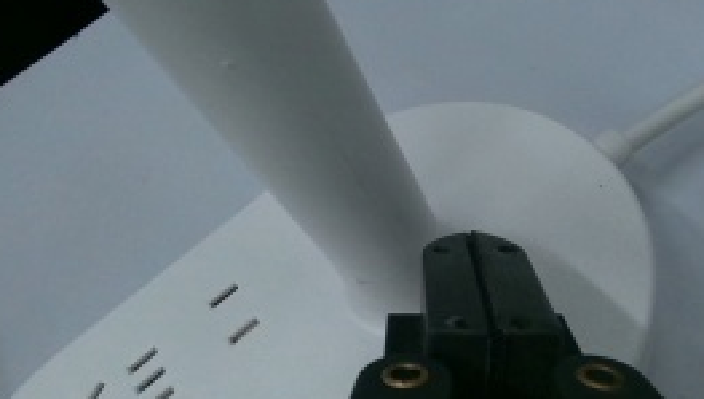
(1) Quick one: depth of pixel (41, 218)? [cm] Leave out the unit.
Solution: 25.1
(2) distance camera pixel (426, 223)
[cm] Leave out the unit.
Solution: 9.1
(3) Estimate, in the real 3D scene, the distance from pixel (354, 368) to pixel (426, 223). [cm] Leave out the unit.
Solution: 4.2
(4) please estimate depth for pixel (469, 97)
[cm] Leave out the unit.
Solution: 19.6
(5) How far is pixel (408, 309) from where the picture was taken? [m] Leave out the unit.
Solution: 0.111
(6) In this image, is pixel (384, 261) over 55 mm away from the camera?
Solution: yes
